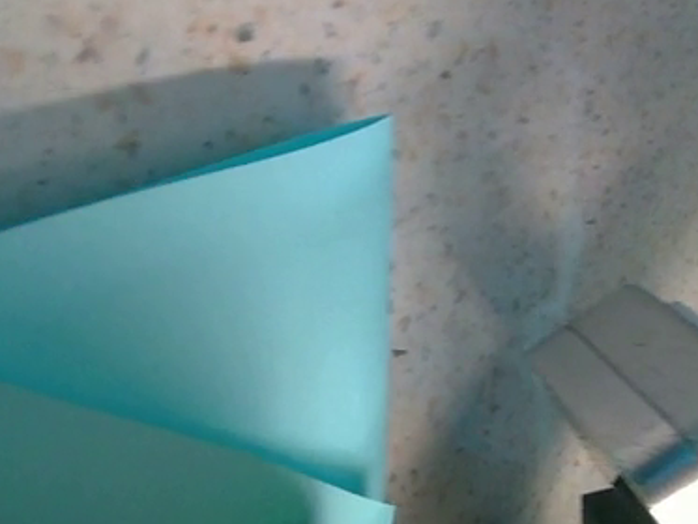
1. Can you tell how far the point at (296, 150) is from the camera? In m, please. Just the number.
0.084
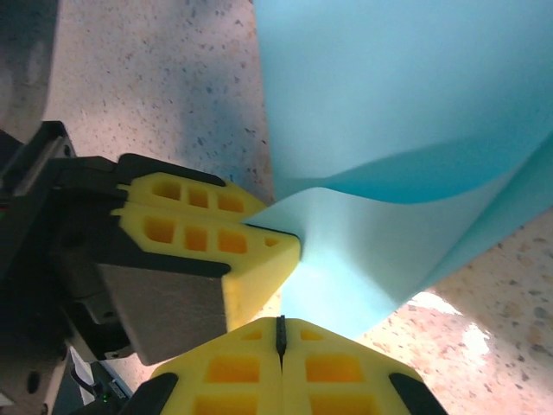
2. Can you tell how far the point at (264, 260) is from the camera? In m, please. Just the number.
0.111
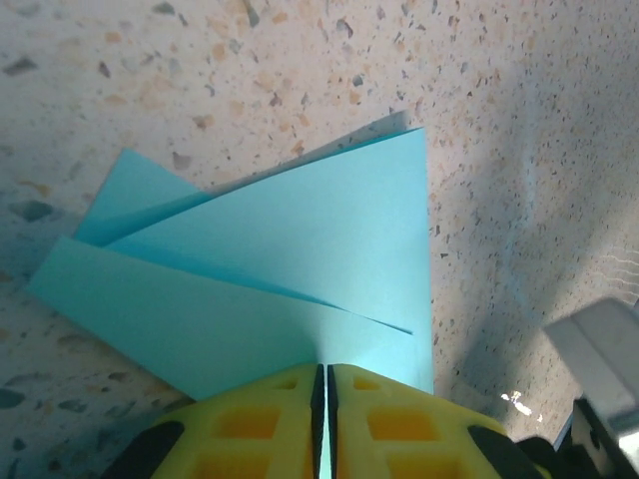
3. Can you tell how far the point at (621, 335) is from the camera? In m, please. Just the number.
0.106
